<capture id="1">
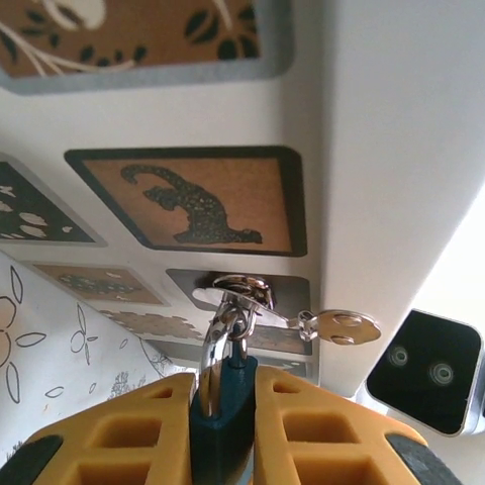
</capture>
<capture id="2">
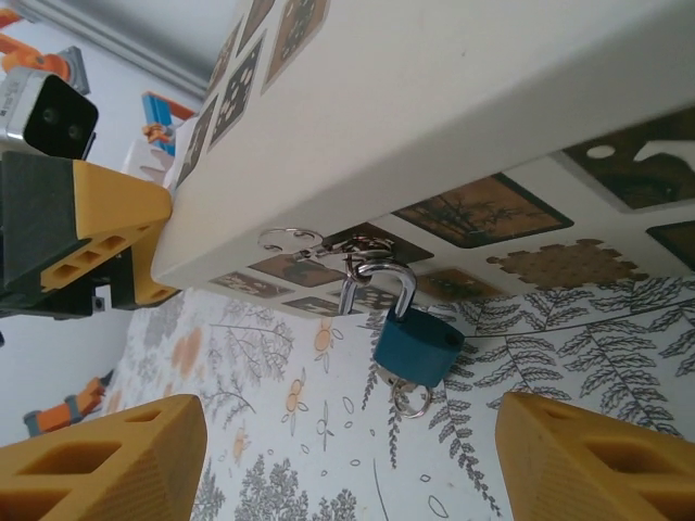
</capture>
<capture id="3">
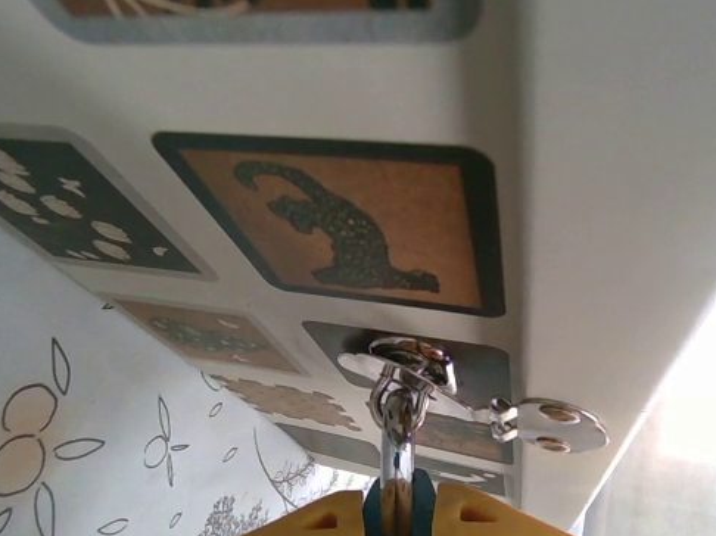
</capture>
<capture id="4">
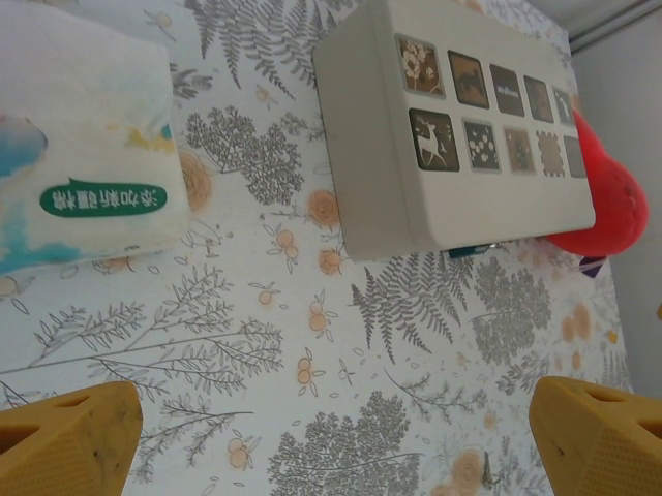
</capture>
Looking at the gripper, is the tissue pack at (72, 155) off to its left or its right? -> left
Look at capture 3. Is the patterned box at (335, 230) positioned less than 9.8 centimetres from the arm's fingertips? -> yes
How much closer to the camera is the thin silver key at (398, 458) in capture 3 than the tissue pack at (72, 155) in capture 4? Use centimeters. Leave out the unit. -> 7.4
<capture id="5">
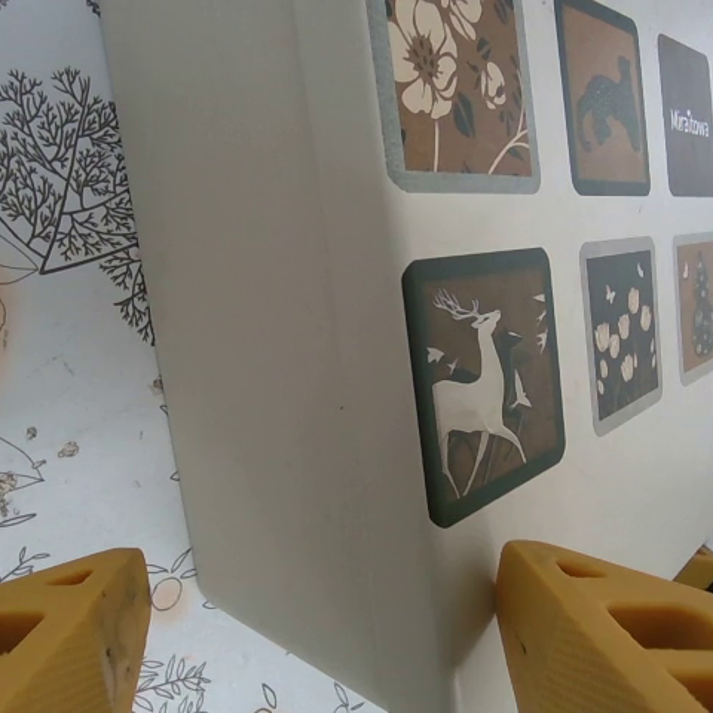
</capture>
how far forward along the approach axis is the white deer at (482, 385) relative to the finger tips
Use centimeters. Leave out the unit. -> 0.9
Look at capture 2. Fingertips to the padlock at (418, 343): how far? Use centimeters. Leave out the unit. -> 4.1
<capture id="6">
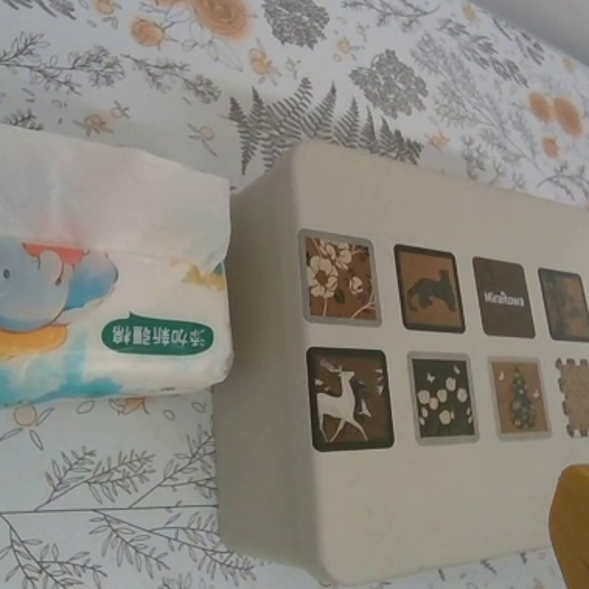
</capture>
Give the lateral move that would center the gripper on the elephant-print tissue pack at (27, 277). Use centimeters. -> 8.0 to the left
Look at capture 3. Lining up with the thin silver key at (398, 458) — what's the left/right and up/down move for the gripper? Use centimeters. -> 0.0 to the left; 1.7 up
